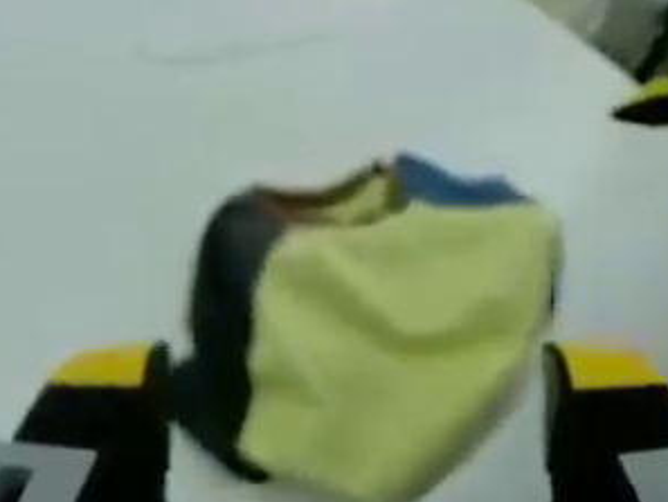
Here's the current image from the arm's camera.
### How far back from the lens is the point at (219, 246)?
A) 0.629 m B) 0.151 m C) 1.287 m D) 0.308 m
D

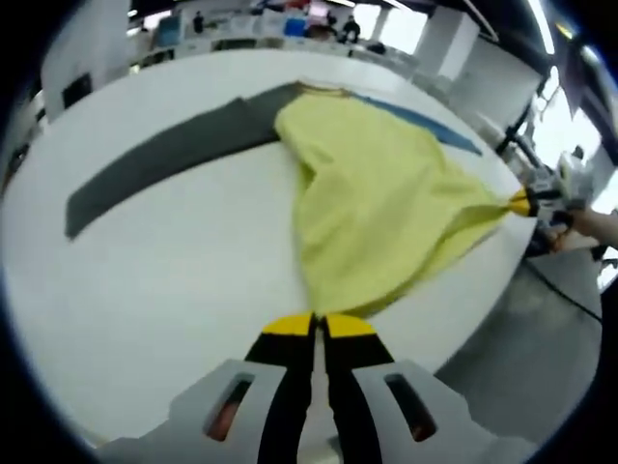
### How far back from the lens is the point at (168, 282)?
A) 0.256 m B) 0.122 m
B

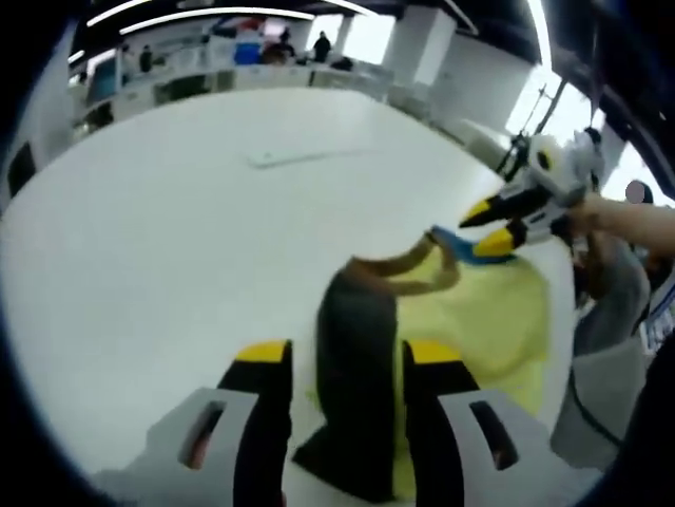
### How far back from the lens is the point at (464, 350)?
A) 0.086 m B) 0.138 m
B

